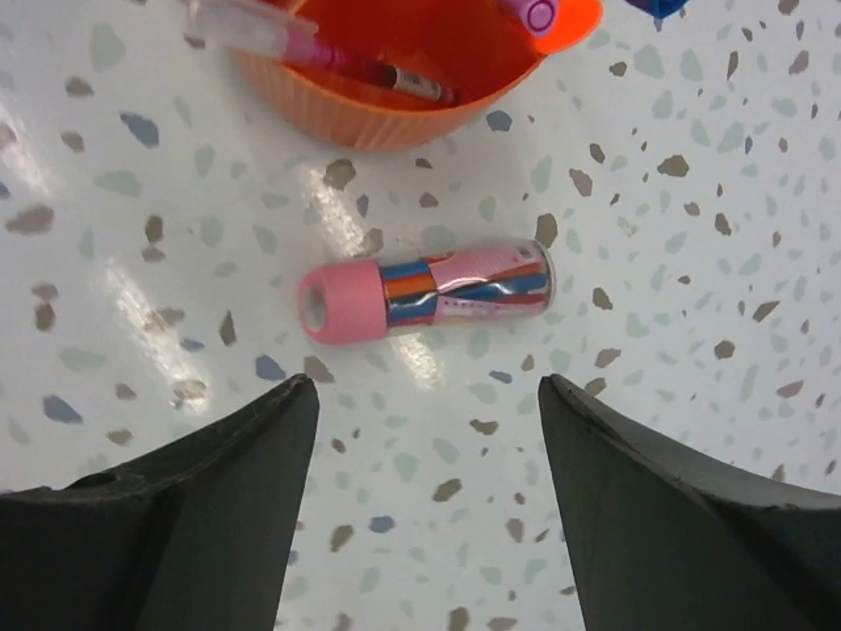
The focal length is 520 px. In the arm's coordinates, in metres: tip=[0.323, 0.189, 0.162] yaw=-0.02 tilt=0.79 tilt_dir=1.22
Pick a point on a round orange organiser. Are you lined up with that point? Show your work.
Round orange organiser: at (465, 45)
Where the gripper would land if it went straight down: (358, 329)
Gap right in the picture ≈ 0.040 m
Gap up in the picture ≈ 0.123 m
Picture right, in the arm's axes = (cos(yaw), sin(yaw)) = (cos(-0.02), sin(-0.02)) = (1.000, -0.020)
Picture up, in the arm's axes = (-sin(yaw), cos(yaw)) = (0.020, 1.000)
Move = gap right × picture right + gap up × picture up = 0.040 × (1.000, -0.020) + 0.123 × (0.020, 1.000) = (0.042, 0.122) m
New position = tip + move = (0.323, 0.189) + (0.042, 0.122) = (0.365, 0.311) m
Distance to move = √(0.042² + 0.122²) = 0.129 m
Lined up (within 0.02 m)? 0.129 ≥ 0.02, so no
